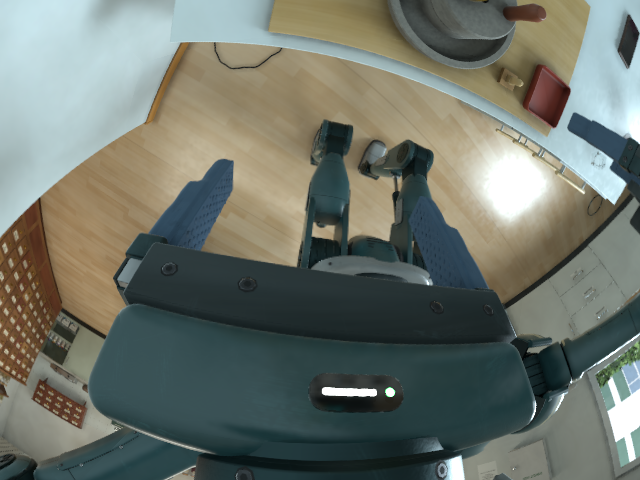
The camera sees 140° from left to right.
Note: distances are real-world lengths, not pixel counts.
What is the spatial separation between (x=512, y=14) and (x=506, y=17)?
0.02m

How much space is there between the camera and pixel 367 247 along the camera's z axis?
58.9 cm

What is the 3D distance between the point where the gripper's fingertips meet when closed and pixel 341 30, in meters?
0.36

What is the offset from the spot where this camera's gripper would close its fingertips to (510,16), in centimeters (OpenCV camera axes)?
(24.5, -26.4, 3.6)

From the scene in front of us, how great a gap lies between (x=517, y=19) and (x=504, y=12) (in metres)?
0.02

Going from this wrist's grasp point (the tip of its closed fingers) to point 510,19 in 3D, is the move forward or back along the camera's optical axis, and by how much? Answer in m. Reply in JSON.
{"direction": "forward", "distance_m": 0.042}

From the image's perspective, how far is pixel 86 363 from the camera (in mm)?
2408

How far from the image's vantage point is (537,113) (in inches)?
14.70

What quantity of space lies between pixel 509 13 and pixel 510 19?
0.44 inches

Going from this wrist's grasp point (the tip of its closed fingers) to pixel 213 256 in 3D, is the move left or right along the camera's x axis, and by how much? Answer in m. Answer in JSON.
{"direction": "left", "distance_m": 0.032}

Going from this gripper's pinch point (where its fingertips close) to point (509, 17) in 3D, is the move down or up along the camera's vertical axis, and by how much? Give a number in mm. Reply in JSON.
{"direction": "up", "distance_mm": 266}

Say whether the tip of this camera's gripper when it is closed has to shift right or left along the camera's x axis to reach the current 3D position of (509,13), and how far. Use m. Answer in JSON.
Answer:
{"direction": "right", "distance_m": 0.243}

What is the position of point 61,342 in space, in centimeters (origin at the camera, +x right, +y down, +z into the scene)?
(-395.6, 156.8, 237.4)

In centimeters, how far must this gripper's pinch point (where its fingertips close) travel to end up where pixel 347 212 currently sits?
50.9

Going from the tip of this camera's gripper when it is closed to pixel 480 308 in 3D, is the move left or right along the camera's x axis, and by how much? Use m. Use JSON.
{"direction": "right", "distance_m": 0.045}

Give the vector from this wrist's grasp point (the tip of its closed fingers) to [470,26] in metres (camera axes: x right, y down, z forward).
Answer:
(0.192, -0.249, 0.070)

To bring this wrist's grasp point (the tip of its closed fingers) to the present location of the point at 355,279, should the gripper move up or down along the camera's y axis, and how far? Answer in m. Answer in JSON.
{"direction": "down", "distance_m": 0.039}

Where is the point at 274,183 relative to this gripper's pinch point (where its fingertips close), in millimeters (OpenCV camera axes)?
(-248, -274, 1219)

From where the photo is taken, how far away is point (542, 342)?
29.6 centimetres

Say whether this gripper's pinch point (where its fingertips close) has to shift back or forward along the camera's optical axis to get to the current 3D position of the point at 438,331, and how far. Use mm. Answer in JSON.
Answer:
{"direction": "back", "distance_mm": 90}
